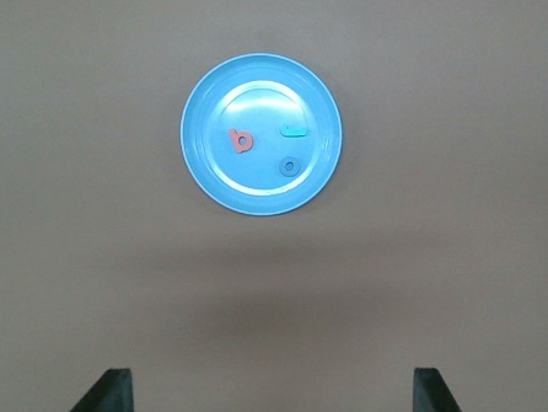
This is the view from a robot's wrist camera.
Seen from the camera, the point at 291,356 lies at a depth of 0.650 metres.
Along the camera's viewing axis, the point at 193,405 is 0.665 metres out.
From where the picture was taken, the point at 348,408 is about 0.660 metres away.
The distance from the camera to the point at 198,363 is 0.655 metres.
Along the camera's viewing axis, the point at 533,374 is 0.646 metres out.
From the lens, the point at 295,58 is about 0.593 metres away.
The camera depth at the point at 129,108 is 0.608 metres.
